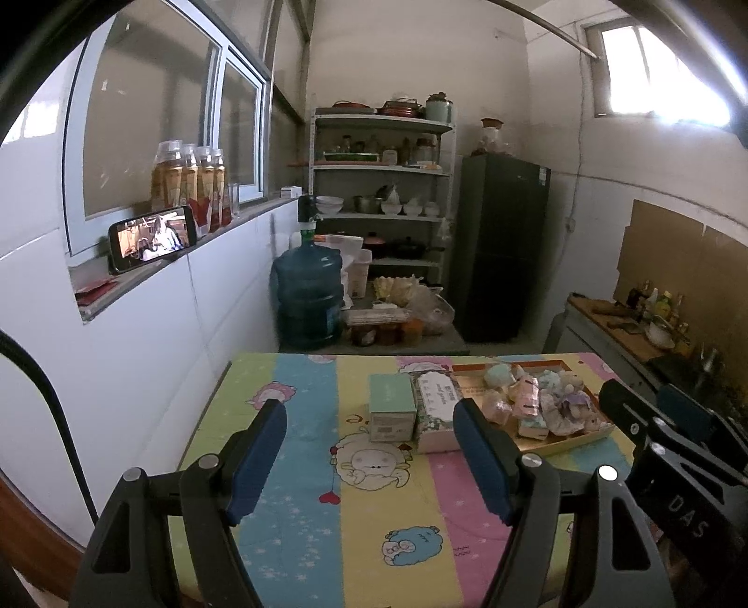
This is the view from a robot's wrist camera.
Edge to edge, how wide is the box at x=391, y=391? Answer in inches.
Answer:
2.6
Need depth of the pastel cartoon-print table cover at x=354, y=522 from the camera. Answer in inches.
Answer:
11.6
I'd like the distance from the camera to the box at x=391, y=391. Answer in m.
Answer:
0.423
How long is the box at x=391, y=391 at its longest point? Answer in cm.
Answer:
10.5
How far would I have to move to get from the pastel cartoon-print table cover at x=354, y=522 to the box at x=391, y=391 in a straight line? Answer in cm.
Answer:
20.0
